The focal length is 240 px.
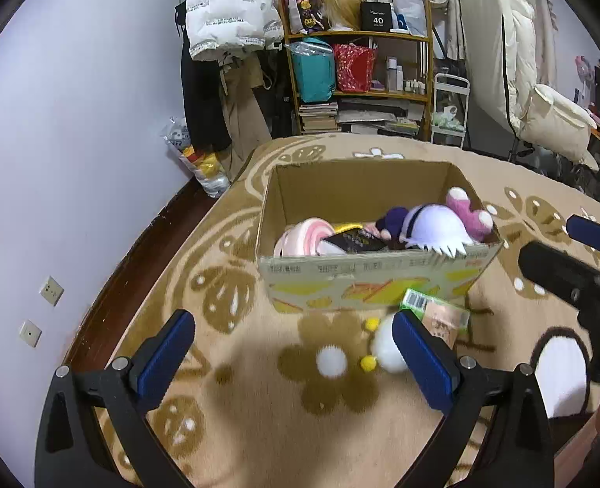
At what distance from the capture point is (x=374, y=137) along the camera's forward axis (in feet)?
1.885

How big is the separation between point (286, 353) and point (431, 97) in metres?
1.233

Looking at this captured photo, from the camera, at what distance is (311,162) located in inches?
11.13

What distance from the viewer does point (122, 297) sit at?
86.9 centimetres

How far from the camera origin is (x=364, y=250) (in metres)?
0.223

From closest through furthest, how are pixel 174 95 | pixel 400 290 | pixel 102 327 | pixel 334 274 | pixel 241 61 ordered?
pixel 334 274
pixel 400 290
pixel 102 327
pixel 241 61
pixel 174 95

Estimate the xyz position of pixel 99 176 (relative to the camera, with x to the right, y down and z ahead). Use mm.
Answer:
(-818, -277, 703)

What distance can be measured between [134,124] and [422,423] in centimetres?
128.8

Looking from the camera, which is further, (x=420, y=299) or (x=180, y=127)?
(x=180, y=127)

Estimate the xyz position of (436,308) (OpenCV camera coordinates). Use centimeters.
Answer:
(13.5, 6.4, 20.5)

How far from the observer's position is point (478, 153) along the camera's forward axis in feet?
3.896

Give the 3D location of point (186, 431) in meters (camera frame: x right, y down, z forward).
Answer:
(-0.118, 0.198, 0.175)

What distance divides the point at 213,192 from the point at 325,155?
881 millimetres

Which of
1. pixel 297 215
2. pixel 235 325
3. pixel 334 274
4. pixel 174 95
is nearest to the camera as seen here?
pixel 334 274

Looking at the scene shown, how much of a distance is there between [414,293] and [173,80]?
1.359 m

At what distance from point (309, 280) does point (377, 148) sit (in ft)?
1.457

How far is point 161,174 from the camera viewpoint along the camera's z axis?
1035mm

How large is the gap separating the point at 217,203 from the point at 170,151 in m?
0.856

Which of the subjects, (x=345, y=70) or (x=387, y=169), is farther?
(x=345, y=70)

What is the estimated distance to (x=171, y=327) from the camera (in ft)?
0.279

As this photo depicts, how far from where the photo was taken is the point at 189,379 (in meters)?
0.231

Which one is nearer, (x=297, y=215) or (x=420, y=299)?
(x=420, y=299)

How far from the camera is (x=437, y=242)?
184 millimetres
